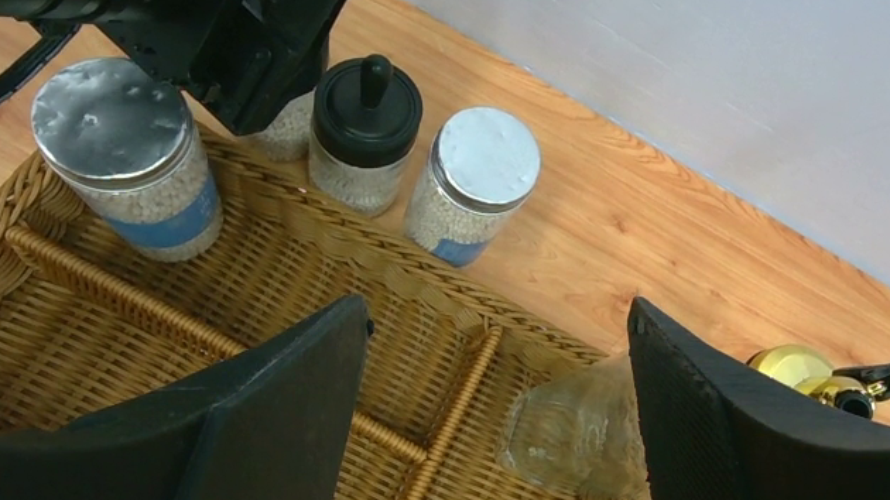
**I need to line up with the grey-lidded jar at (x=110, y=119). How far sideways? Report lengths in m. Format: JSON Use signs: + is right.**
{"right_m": -0.163}

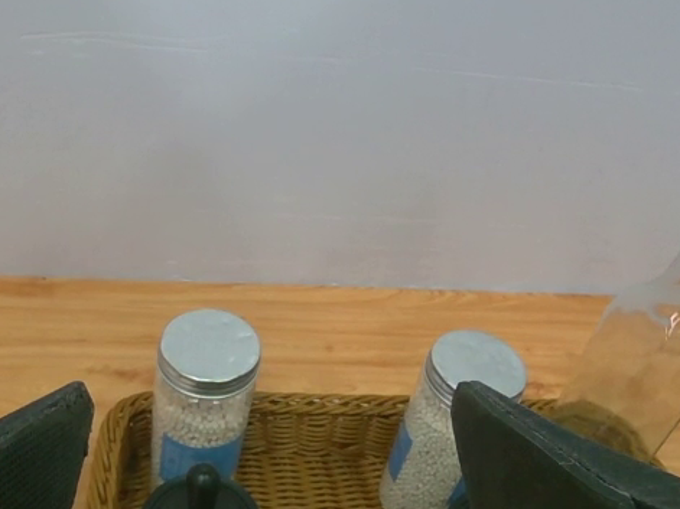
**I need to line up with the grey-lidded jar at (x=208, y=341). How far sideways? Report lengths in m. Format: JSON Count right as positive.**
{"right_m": -0.040}

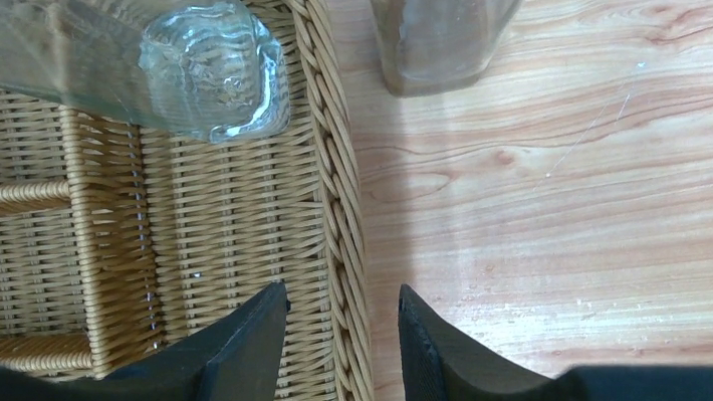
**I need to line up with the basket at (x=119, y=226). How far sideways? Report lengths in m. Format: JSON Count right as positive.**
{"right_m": -0.118}

